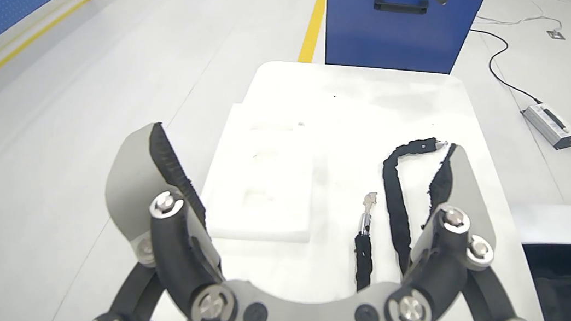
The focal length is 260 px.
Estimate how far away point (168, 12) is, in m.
2.347
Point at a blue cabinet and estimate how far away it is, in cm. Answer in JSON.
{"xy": [399, 19], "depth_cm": 72.4}
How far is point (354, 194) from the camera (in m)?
0.513
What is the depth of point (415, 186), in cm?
52.2
